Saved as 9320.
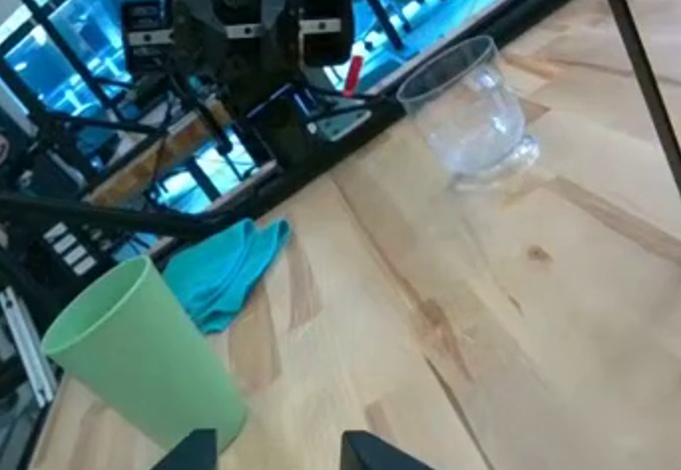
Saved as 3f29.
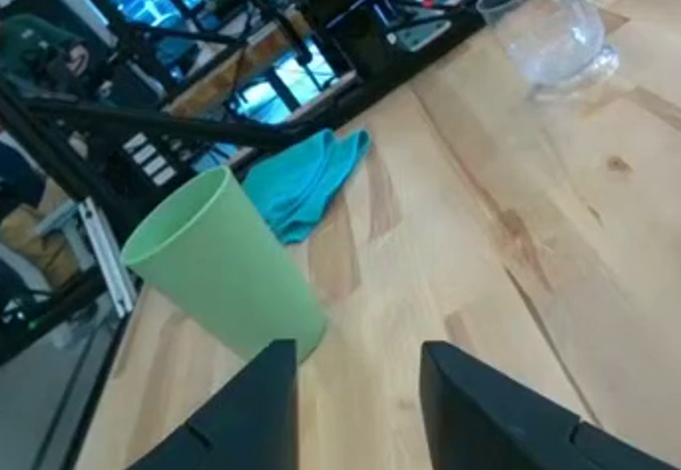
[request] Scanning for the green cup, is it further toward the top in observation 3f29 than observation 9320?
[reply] yes
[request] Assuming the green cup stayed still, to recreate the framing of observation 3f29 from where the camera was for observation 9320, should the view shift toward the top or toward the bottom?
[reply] toward the bottom
